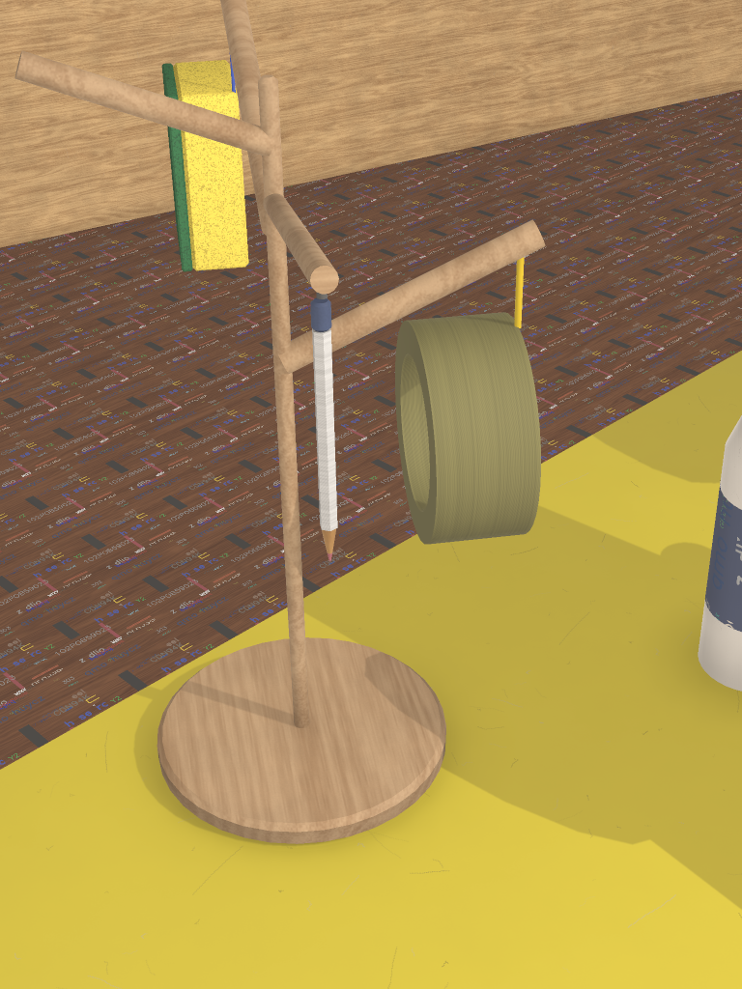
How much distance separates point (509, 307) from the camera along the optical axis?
3.157 metres

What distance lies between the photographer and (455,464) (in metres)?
0.661

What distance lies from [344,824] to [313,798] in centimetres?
2.2

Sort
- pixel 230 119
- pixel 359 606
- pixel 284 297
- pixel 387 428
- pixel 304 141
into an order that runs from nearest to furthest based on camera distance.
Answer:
pixel 230 119 < pixel 284 297 < pixel 359 606 < pixel 387 428 < pixel 304 141

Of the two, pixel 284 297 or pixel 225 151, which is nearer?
pixel 284 297

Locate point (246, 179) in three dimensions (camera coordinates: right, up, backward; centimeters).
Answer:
(-31.1, 79.0, -371.7)

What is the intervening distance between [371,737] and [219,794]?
87 mm

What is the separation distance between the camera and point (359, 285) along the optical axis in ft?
10.710

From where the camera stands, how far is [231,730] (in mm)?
785

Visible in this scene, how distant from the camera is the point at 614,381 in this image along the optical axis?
2.867 m

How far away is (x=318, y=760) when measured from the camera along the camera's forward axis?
76.4 cm

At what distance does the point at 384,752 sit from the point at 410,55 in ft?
10.728

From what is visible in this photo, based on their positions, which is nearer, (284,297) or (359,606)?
(284,297)

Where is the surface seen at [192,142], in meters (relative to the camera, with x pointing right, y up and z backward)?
(-0.095, 0.188, -0.791)

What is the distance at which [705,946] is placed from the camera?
2.219 feet

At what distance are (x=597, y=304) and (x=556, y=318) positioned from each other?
0.114 meters

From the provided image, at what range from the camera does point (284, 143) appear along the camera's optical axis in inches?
146.57
